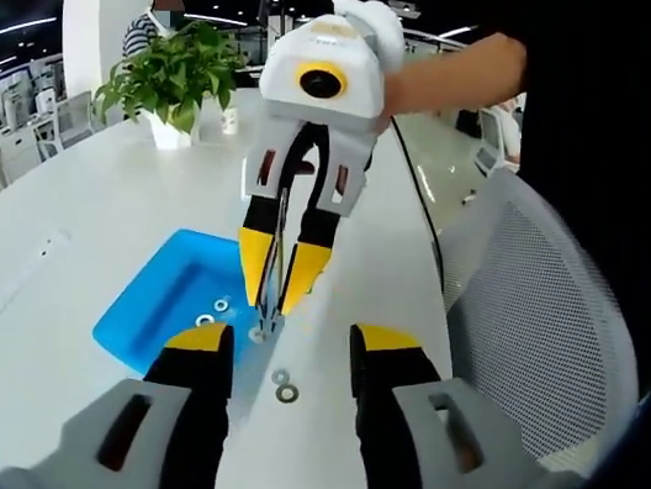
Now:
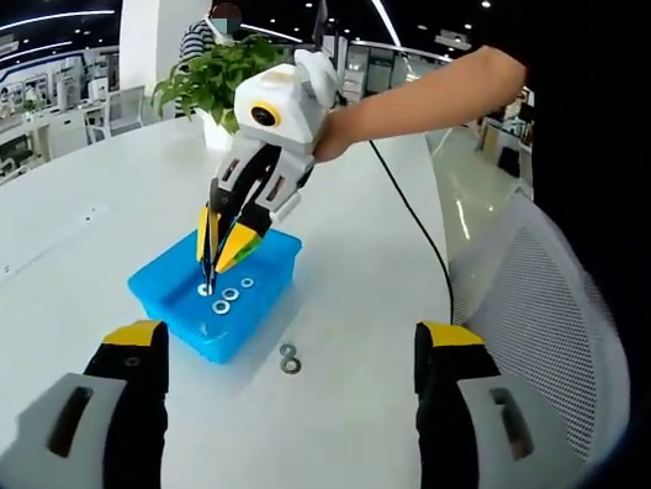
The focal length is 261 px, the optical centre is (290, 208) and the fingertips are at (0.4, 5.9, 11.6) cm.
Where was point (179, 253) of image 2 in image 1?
[144, 285]
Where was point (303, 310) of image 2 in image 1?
[289, 328]
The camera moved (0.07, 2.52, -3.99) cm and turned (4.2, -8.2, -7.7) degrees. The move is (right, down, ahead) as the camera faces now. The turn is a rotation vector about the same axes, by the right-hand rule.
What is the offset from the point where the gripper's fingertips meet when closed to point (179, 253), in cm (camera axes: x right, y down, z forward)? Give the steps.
In image 1: (144, 285)
Lens distortion: too large to triangulate
Depth ~ 28.0 cm
Right of the camera ~ -12.8 cm
Down from the camera ~ 5.2 cm
From the fingertips = (right, down, depth) - fingertips = (-12.8, 5.2, 28.0) - (0.4, 5.9, 11.6) = (-13.2, -0.7, 16.4) cm
Between the fingers? no
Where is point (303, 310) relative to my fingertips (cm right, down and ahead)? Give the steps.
In image 1: (289, 328)
Lens distortion: small
With the camera's turn undone = (289, 328) rotated by (-4.2, 8.2, 7.7) degrees = (309, 354)
Disparity in y = 354 - 310 = 44 px
Pixels from centre = 354 - 208 = 146 px
Depth = (focal length * move down - pixels from centre * move ahead) / disparity = (261 * 2.52 - 146 * (-3.99)) / 44 = (657.72 - (-582.54)) / 44 = 1240.26 / 44 = 28.2 cm
Right of the camera ~ 1.6 cm
Down from the camera ~ 11.6 cm
From the fingertips = (right, down, depth) - fingertips = (1.6, 11.6, 28.2) - (0.4, 5.9, 11.6) = (1.2, 5.7, 16.6) cm
Between the fingers? no
